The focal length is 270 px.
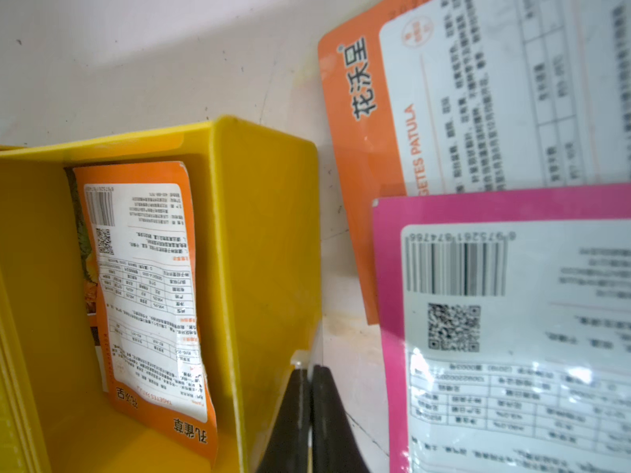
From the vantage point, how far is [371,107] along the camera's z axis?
0.096 meters

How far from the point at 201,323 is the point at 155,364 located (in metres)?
0.048

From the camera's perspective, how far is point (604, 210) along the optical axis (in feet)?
0.243

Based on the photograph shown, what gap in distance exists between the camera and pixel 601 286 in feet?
0.259

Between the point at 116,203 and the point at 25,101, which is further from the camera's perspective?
the point at 25,101

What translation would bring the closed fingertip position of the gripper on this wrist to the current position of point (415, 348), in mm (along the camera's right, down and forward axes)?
(40, -10, 7)

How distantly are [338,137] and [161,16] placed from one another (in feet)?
0.408

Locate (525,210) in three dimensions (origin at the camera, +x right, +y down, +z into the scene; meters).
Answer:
(0.062, -0.007, 0.080)

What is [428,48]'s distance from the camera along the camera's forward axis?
0.278 feet

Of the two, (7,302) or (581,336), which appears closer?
(581,336)

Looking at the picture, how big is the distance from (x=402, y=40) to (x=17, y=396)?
8.89 inches

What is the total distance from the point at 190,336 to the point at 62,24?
216mm

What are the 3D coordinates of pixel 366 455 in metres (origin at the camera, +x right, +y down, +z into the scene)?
(0.027, 0.108, 0.143)

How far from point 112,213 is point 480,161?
0.609 ft

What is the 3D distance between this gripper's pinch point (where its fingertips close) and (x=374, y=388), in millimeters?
54

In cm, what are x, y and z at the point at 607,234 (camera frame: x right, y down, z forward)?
(8.0, 0.0, 7.5)

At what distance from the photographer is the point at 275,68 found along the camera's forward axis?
0.120 meters

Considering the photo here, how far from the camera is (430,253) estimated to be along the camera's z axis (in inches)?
3.67

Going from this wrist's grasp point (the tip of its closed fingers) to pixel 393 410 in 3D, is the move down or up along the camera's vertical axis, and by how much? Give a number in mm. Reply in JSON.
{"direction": "down", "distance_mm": 20}

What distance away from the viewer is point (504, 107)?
0.259 feet

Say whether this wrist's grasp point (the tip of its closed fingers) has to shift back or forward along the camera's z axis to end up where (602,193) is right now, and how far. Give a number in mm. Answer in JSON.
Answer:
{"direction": "back", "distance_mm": 23}

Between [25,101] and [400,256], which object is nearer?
[400,256]

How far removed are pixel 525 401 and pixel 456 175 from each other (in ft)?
0.249

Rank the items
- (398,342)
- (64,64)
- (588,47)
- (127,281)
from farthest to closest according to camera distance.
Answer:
(64,64), (127,281), (398,342), (588,47)

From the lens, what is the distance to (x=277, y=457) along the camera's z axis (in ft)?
0.201

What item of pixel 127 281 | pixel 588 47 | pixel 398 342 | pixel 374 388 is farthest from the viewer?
pixel 127 281

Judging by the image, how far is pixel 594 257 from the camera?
7.8 centimetres
